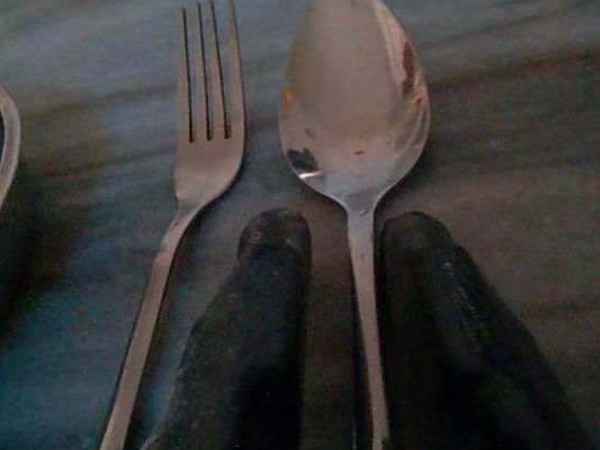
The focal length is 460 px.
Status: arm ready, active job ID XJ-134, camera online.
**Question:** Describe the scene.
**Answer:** A shiny metal fork and a metal spoon lie side by side on a dark, streaked surface. Two black gripper fingers reach in from the bottom, one on each side of the spoon's handle. Part of a curved, pale-rimmed object shows at the left edge.

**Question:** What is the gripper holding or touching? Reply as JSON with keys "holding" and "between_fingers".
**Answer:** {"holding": null, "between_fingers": "spoon handle"}

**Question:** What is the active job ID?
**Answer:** XJ-134

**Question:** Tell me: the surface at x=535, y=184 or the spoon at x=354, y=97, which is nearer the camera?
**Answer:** The surface at x=535, y=184

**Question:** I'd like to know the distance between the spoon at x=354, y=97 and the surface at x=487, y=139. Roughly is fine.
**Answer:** 0.04 meters

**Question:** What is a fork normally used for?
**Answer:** Picking up and eating food.

